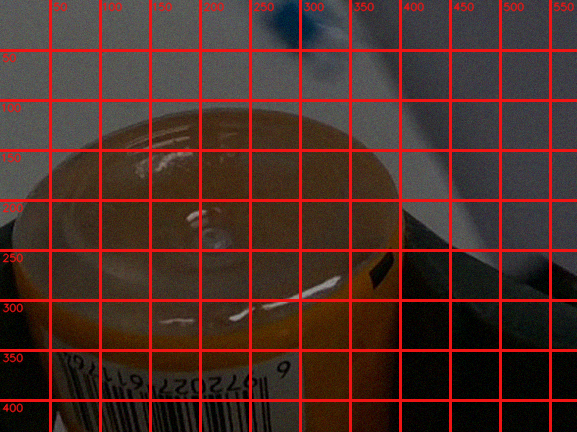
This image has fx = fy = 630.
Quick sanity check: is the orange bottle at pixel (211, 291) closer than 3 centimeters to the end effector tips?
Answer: No.
